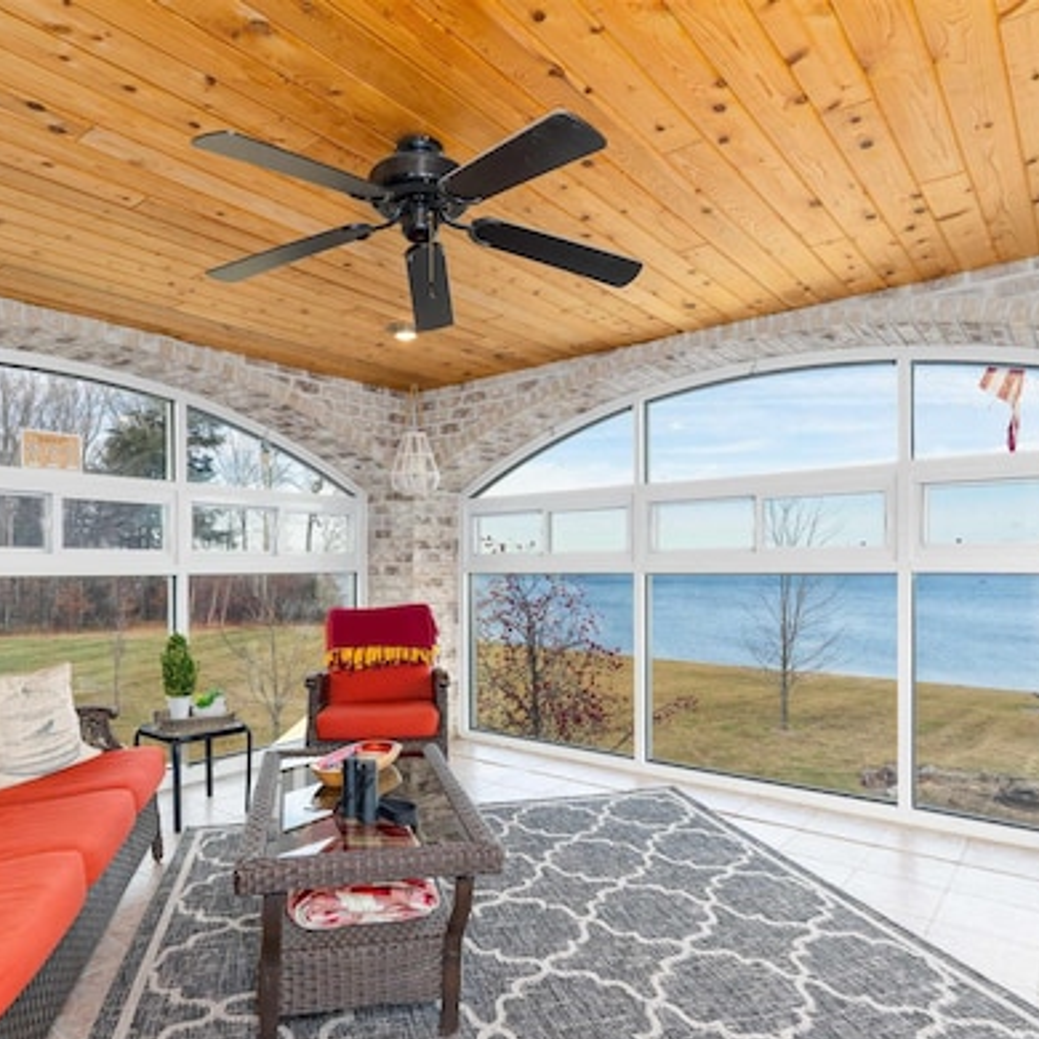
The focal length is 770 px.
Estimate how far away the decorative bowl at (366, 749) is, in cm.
295.3
